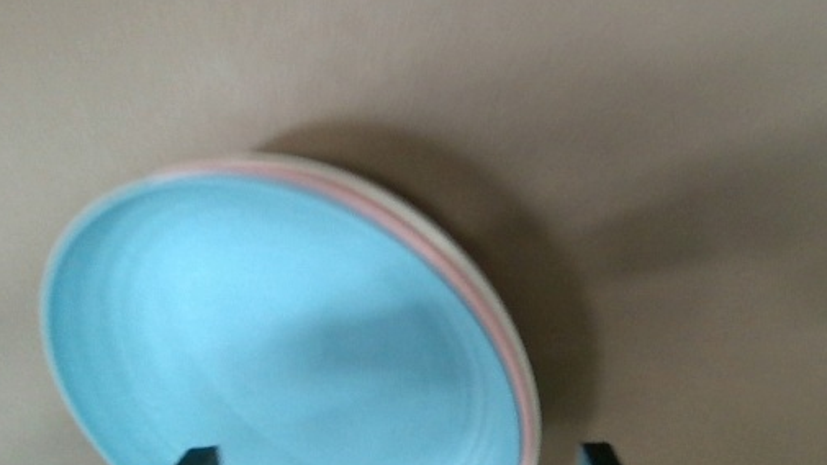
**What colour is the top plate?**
Light blue

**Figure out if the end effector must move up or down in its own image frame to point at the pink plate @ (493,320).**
Up.

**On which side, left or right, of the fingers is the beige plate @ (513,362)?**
Right.

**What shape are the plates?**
The plates are round, looking oval from this angle.

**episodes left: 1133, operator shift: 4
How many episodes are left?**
1133 episodes

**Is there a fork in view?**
No, there is no fork in view.

